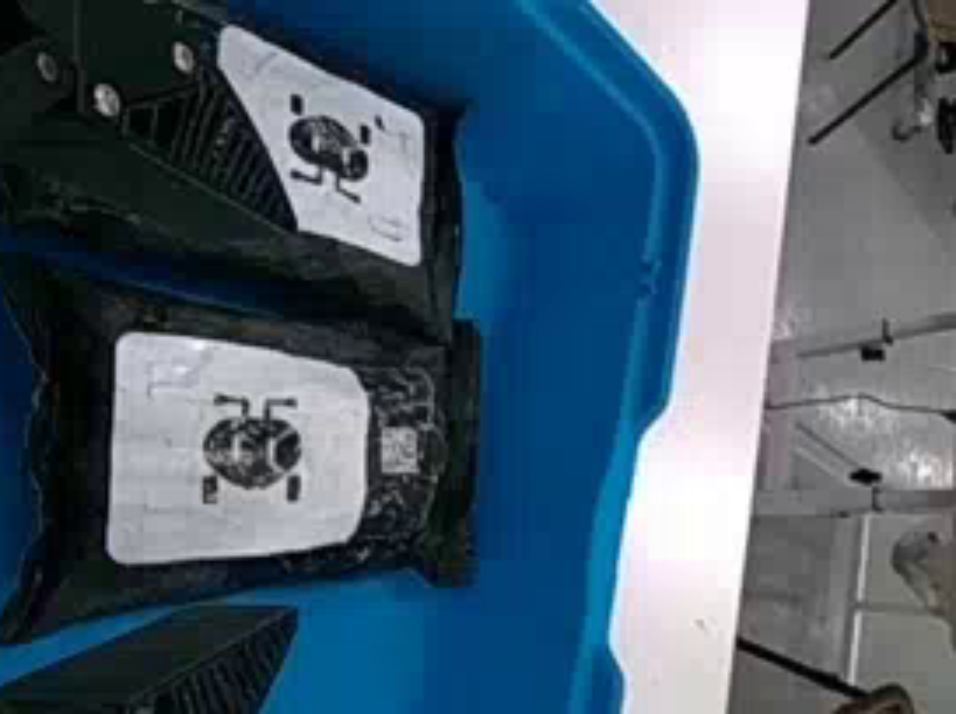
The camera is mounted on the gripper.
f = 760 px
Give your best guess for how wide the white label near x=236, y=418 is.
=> ~6.6 cm
